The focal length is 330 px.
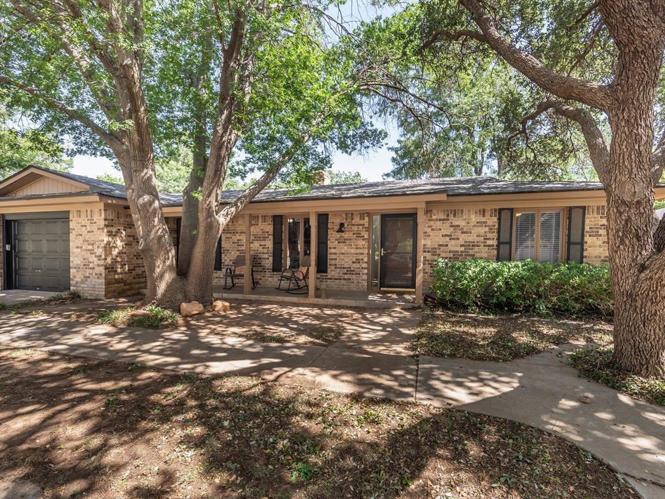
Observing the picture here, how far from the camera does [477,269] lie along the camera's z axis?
7664 mm

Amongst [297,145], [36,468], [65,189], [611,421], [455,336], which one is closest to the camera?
[36,468]

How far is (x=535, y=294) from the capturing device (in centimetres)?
750

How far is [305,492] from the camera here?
219cm

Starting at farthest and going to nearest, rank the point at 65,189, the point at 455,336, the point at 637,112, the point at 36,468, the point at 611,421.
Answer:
1. the point at 65,189
2. the point at 455,336
3. the point at 637,112
4. the point at 611,421
5. the point at 36,468

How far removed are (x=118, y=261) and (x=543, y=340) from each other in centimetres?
1026

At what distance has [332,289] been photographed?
32.4ft

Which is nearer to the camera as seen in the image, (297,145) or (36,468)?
(36,468)

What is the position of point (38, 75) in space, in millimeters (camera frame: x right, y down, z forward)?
(-6031, -3561, 6139)

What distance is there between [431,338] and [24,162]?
2072cm

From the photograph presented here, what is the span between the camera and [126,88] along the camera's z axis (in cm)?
596

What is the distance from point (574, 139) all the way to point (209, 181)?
1367cm

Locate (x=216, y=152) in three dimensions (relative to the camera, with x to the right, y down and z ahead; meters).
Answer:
(-2.50, -2.06, 6.75)

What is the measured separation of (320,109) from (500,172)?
1303 cm

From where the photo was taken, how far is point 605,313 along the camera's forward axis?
23.7 feet

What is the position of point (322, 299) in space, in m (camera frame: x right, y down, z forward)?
(-0.32, 1.29, 8.52)

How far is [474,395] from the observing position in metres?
3.66

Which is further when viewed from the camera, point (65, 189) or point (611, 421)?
point (65, 189)

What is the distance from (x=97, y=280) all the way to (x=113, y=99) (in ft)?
16.3

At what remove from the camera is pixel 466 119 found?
9.83 meters

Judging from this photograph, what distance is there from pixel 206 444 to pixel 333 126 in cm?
646

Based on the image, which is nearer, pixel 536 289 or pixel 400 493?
pixel 400 493

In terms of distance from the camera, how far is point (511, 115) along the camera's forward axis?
31.3 ft
